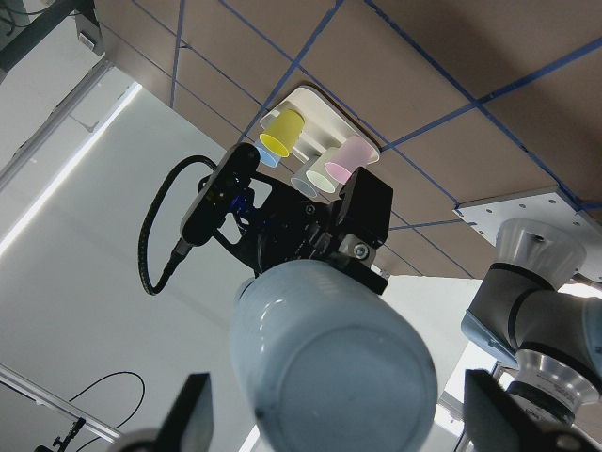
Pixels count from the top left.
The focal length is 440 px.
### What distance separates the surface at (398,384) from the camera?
0.143m.

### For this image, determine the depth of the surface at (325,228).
0.281m.

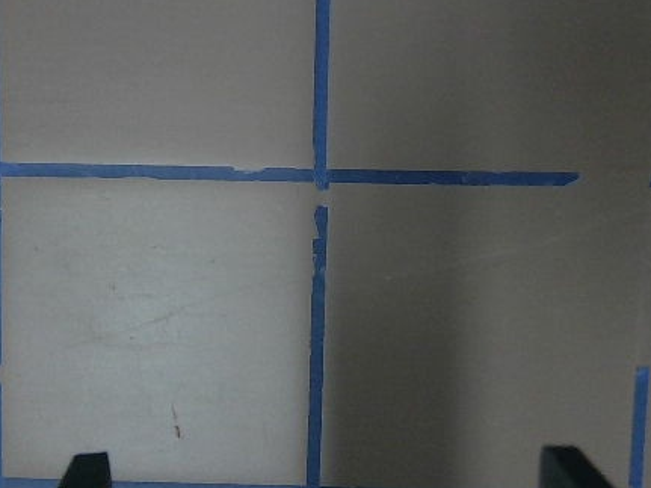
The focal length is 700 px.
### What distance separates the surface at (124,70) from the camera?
0.490m.

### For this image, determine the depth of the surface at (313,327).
0.523m.

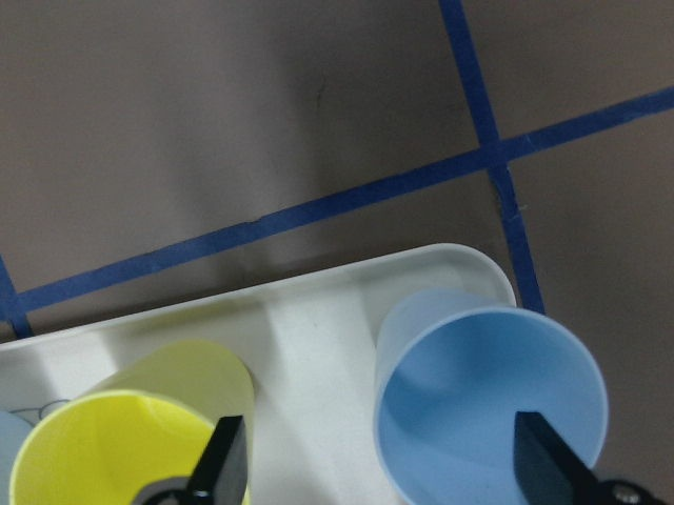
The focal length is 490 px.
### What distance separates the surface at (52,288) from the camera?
0.230m.

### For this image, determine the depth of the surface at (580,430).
0.169m.

